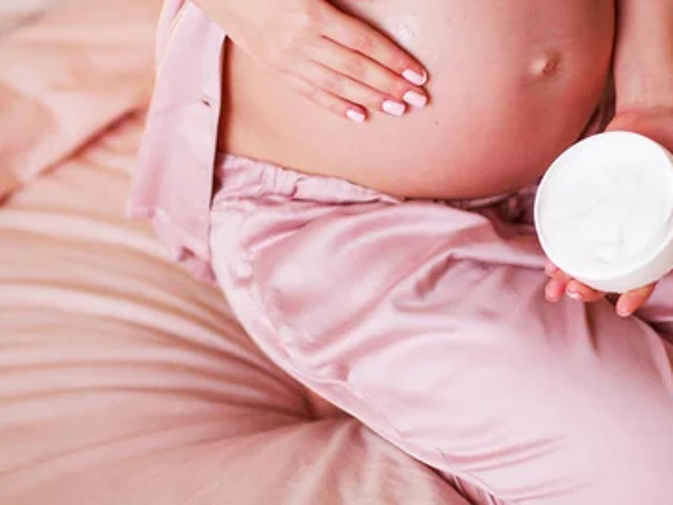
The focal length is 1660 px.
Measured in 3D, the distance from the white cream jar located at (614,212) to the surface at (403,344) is 17.1 centimeters.
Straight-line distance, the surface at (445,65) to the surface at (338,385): 23.0 centimeters.
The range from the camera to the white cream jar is 102.8 centimeters.
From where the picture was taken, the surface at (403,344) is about 109.0 centimeters away.
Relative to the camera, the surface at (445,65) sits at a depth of 111.3 centimeters.
